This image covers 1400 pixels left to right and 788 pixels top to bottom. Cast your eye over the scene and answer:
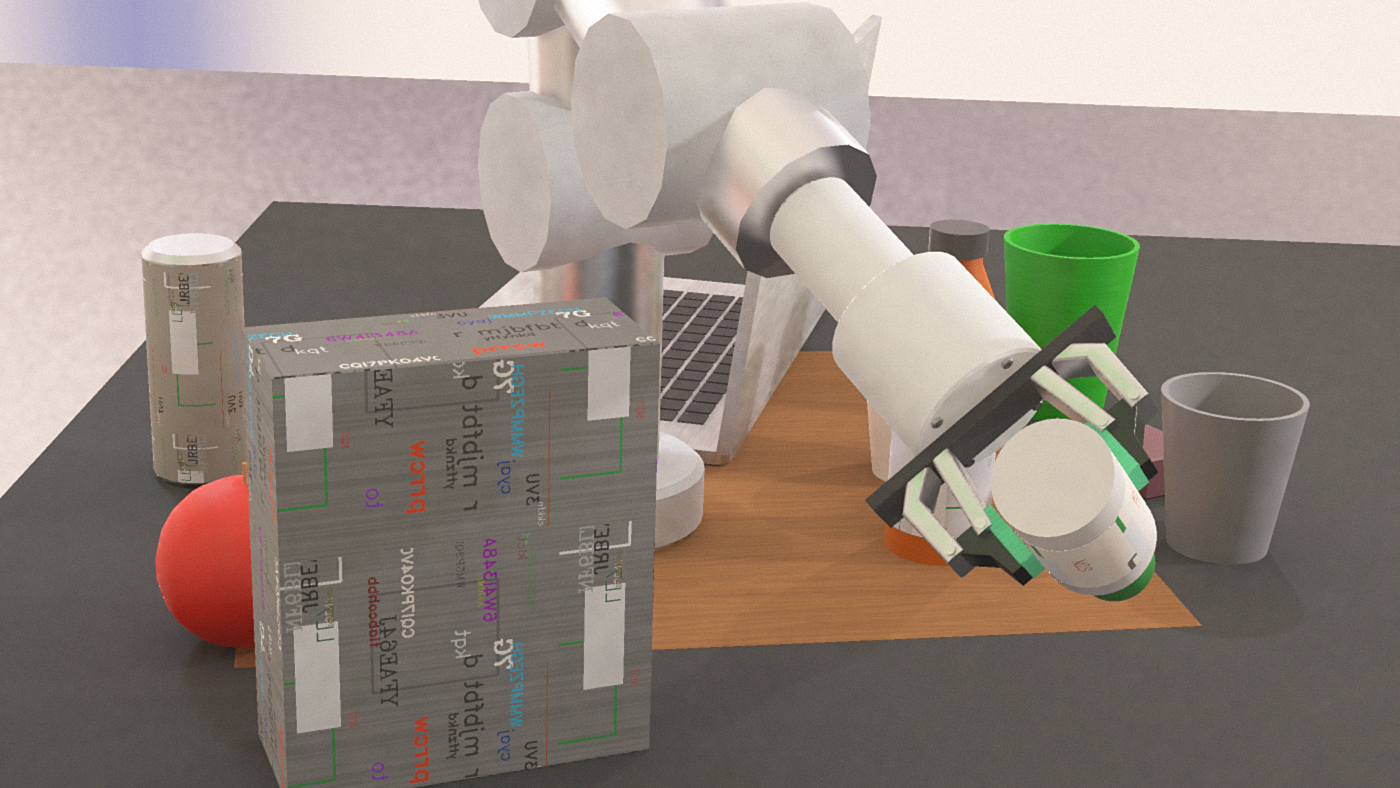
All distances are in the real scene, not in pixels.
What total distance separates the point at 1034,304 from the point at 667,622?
38.0cm

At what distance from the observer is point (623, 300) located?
107.1cm

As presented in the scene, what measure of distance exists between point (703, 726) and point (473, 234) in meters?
0.829

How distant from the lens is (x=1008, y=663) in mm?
994

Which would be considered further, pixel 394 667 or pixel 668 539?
pixel 668 539

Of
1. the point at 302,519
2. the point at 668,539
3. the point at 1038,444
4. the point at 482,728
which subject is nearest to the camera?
the point at 1038,444

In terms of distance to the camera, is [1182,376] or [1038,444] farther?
[1182,376]

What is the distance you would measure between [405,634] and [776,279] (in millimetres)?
459

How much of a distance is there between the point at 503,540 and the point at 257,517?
0.331 feet

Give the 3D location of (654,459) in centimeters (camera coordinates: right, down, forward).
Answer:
(-1.9, 2.7, 85.9)

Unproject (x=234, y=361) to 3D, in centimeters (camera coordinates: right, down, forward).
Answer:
(-25.5, -1.8, 115.1)

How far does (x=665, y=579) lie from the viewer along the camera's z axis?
1.071 meters

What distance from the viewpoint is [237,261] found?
3.739 ft

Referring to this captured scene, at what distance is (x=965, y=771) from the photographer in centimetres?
89.6

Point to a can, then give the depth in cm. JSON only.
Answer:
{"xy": [195, 357], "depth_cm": 113.6}

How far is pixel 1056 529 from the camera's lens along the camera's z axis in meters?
0.716

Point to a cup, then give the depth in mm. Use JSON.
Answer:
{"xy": [1227, 462], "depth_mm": 1086}

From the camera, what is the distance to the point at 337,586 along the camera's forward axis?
2.707 ft

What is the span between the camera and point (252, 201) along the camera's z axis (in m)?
4.359
